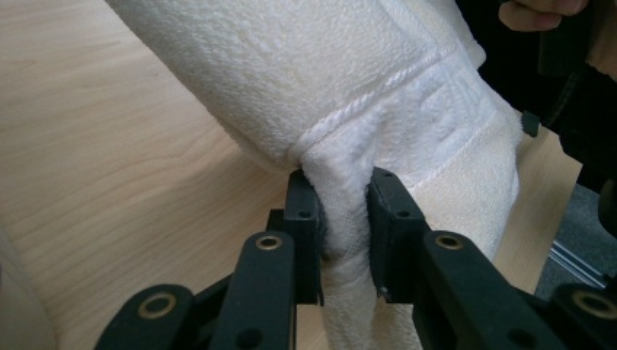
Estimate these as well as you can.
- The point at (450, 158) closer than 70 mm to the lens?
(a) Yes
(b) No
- b
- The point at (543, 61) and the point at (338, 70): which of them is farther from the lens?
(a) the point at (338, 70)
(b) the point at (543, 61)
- b
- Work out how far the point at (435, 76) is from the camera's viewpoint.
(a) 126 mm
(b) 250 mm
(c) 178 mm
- a
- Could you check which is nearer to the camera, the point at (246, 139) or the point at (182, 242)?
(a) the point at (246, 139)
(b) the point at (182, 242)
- a
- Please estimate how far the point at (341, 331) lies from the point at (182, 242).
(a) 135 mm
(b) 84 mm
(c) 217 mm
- a
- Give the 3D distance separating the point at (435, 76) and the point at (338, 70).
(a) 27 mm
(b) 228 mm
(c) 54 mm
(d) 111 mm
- c
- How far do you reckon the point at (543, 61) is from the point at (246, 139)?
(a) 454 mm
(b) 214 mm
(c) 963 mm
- b
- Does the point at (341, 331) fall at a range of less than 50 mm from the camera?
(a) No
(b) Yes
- a
